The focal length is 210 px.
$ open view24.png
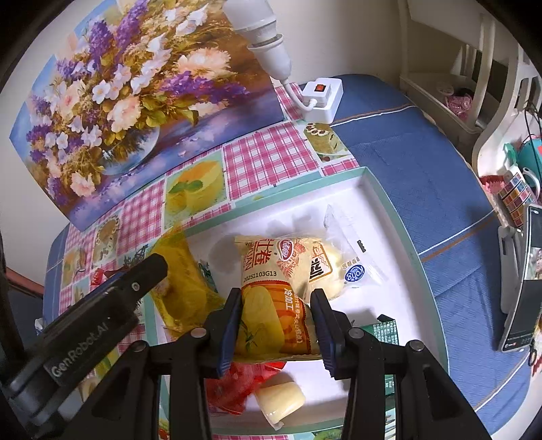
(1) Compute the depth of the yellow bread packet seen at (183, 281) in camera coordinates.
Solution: 16.5 cm
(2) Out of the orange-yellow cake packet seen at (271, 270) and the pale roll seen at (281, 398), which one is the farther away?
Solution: the pale roll
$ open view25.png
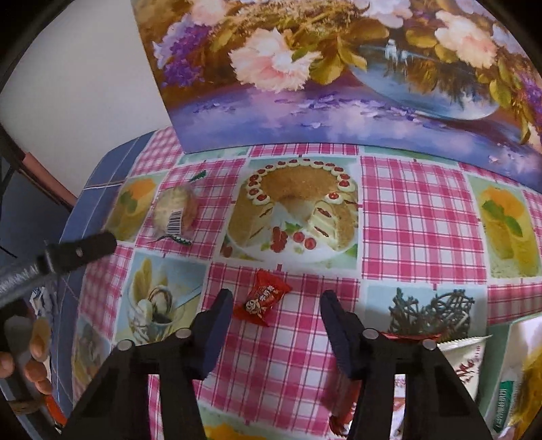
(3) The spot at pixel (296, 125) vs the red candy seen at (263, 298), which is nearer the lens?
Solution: the red candy seen at (263, 298)
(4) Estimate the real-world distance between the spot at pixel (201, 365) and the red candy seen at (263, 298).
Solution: 7.9 cm
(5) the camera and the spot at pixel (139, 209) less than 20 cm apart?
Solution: no
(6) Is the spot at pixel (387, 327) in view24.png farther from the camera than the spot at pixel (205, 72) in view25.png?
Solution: no
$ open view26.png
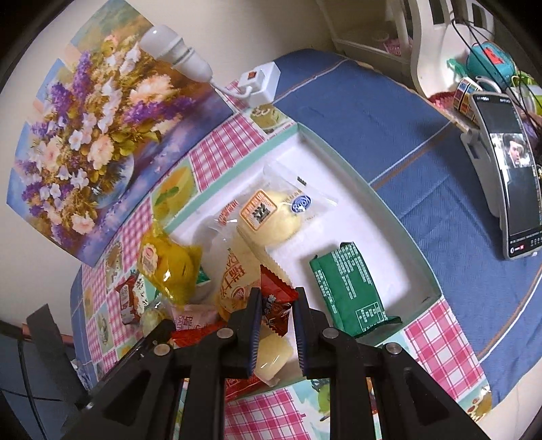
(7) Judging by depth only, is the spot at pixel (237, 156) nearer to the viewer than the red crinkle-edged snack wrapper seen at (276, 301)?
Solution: no
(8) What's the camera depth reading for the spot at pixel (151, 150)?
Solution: 32.4 cm
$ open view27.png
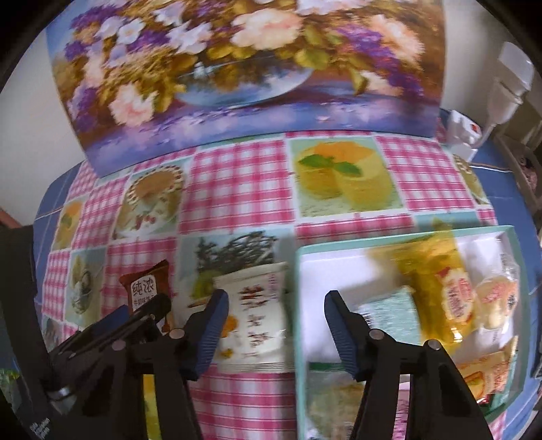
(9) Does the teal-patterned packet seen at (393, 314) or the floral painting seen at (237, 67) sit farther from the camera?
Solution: the floral painting
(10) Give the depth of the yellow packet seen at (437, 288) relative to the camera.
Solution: 11.3 cm
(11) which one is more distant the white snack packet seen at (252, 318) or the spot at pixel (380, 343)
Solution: the white snack packet seen at (252, 318)
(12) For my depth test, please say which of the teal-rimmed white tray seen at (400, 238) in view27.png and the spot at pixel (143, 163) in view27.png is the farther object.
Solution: the spot at pixel (143, 163) in view27.png
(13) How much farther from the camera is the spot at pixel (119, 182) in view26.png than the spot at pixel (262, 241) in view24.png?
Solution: 20.5 cm
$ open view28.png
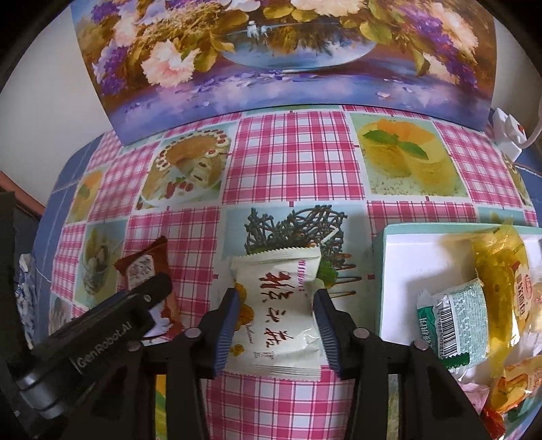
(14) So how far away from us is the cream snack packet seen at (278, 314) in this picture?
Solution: 12.2 cm
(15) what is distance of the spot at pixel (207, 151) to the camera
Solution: 21.1 cm
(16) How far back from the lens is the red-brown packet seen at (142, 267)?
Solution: 15.0 cm
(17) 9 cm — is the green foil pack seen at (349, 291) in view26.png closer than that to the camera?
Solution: no
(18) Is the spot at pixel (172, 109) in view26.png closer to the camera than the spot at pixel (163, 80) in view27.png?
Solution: no
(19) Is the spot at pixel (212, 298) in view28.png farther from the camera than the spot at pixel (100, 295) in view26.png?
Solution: no
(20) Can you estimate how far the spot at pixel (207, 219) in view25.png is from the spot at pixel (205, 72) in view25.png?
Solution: 16.6 cm
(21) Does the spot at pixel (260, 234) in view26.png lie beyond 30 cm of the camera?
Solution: no
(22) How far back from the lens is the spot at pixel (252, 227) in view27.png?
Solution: 20.0 cm
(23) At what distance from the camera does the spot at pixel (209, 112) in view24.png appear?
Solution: 27.6 cm
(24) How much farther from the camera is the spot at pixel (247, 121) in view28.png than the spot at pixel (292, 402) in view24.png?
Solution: 8.4 cm
